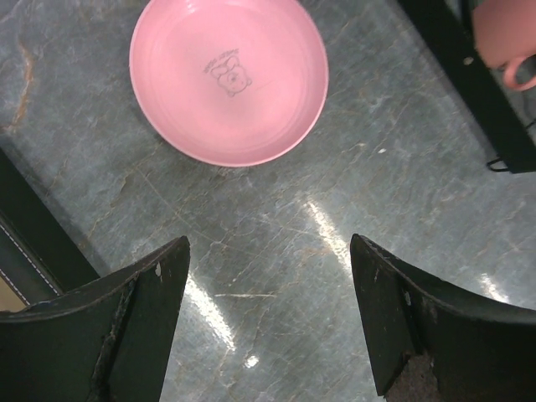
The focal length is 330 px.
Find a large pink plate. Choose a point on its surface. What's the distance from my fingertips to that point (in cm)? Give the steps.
Where the fingertips would meet: pixel (269, 243), depth ≈ 14.9 cm
Large pink plate: pixel (229, 73), depth ≈ 35.0 cm
Forward = object depth − fingertip depth = 35.0 − 14.9 = 20.1 cm
Right of the fingertips ≈ -4.4 cm
Down from the fingertips ≈ -15.6 cm
Straight-line distance = √(forward² + right² + down²) = √(20.1² + (-4.4)² + (-15.6)²) = 25.8 cm
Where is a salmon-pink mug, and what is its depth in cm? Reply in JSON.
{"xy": [503, 23], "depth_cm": 34.7}
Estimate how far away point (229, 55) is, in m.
0.349
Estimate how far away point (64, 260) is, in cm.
28.6
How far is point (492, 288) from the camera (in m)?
0.427
